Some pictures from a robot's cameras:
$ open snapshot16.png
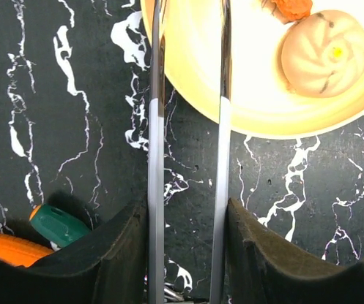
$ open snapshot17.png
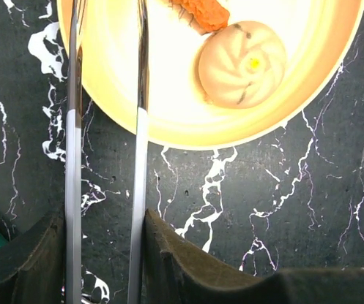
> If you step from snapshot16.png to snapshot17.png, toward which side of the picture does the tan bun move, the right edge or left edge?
left edge
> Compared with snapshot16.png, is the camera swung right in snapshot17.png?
yes
